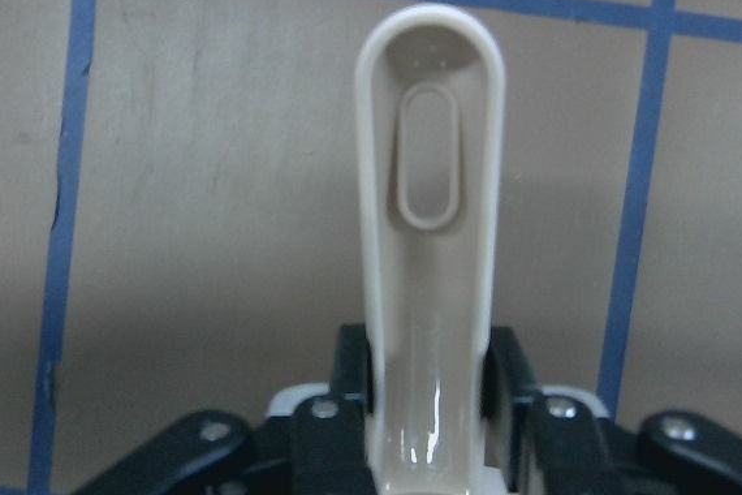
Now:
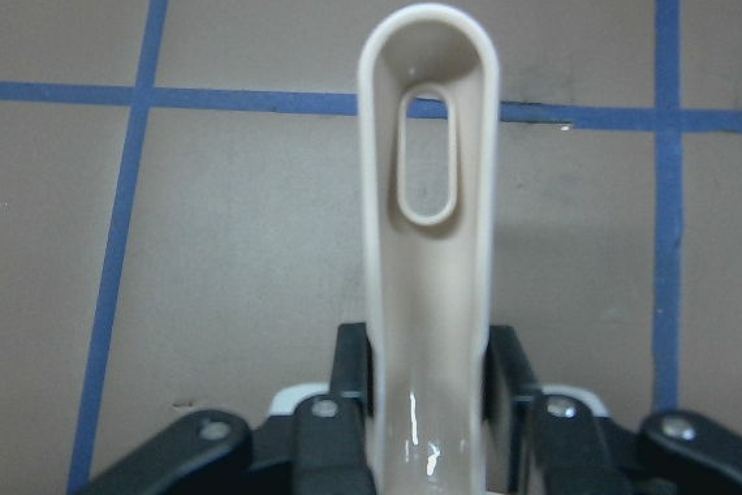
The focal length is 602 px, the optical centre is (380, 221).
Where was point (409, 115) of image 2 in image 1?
out of view
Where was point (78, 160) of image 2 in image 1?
out of view
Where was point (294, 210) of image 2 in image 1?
out of view
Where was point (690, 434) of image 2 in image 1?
on the gripper
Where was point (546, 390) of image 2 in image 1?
on the gripper
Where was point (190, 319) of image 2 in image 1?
out of view
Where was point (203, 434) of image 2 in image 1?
on the gripper
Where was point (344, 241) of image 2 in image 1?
out of view
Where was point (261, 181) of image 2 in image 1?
out of view
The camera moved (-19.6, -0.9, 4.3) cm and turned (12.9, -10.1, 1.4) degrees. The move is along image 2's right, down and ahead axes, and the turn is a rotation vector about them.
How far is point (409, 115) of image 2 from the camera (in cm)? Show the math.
Match in image 1: out of view, so can't triangulate
Depth ≈ 26.7 cm
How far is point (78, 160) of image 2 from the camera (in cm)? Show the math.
Match in image 1: out of view, so can't triangulate
Depth ≈ 29.7 cm
